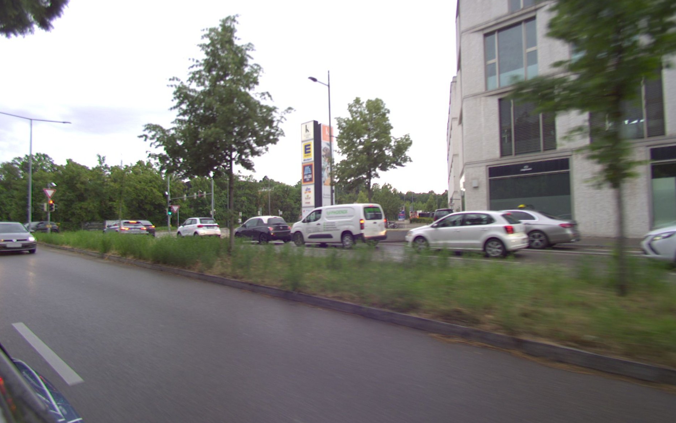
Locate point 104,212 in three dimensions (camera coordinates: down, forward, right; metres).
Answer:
(0.08, 62.41, -41.12)

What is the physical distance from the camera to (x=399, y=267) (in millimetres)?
7551

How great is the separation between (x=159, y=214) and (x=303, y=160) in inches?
2048

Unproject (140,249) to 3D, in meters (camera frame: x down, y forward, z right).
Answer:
(1.20, 11.58, -6.45)

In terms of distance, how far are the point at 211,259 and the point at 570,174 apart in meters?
17.8

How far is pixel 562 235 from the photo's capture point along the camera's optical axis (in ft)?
40.8

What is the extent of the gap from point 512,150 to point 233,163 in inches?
641

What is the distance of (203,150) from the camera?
35.7 feet

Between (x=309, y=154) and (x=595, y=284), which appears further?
(x=309, y=154)

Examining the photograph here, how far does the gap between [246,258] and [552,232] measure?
10401 millimetres

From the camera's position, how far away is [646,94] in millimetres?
4822

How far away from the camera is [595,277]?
17.9ft

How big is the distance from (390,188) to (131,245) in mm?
43933

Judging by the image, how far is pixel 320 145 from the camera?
3221 centimetres

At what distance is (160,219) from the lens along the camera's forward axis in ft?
229

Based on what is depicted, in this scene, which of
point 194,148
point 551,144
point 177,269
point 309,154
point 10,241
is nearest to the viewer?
point 177,269

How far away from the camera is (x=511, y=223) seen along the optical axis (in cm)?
1080

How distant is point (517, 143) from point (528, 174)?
6.43 feet

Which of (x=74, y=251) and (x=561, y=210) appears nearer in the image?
(x=74, y=251)

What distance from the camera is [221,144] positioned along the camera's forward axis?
8893 mm

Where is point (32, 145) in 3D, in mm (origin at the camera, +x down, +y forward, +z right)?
(-6192, 34111, -29620)

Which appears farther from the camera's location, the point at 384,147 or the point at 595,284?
the point at 384,147

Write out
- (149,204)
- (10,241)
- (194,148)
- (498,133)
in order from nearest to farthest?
(194,148) < (10,241) < (498,133) < (149,204)
